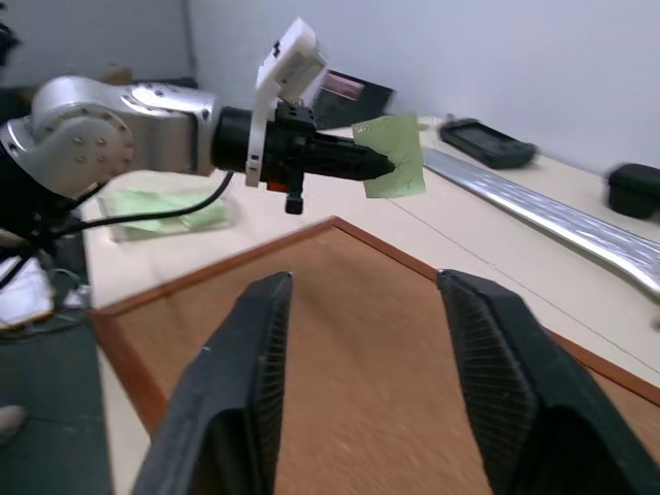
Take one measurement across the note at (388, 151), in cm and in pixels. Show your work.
Real size ≈ 6.8 cm
Endpoints: (384, 115), (393, 197)
Apparent size = √((393 - 384)² + (197 - 115)²) = 82 px
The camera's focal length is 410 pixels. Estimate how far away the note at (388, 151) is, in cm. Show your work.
Distance = focal length × real size / apparent size = 410 × 6.8 / 82 = 34.0 cm
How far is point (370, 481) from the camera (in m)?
0.231
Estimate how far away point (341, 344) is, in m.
0.323
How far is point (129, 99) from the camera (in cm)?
27.8
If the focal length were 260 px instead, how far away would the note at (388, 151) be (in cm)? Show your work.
Distance = focal length × real size / apparent size = 260 × 6.8 / 82 = 21.6 cm
